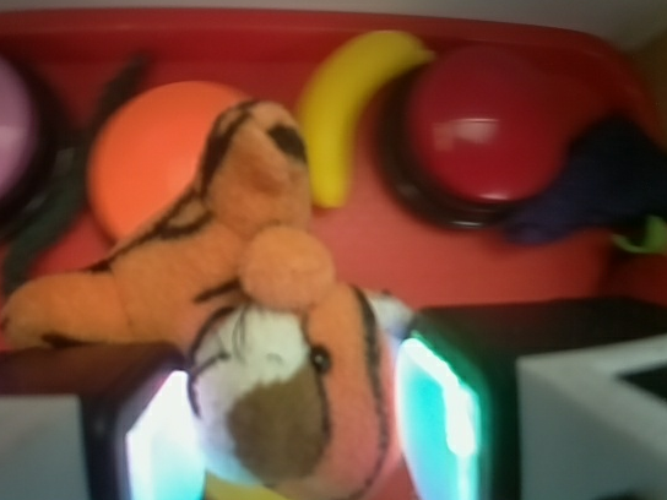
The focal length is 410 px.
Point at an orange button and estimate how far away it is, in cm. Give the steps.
Position in the image: (145, 155)
Edges: (101, 223), (195, 81)
Span in pixels = √((195 − 101)² + (223 − 81)²) = 170 px
Actual span ≈ 6.2 cm
Distance from the camera = focal length × actual span / span in pixels = 410 × 6.2 / 170 = 15.0 cm
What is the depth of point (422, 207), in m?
0.179
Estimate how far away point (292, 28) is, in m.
0.179
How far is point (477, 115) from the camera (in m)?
0.165
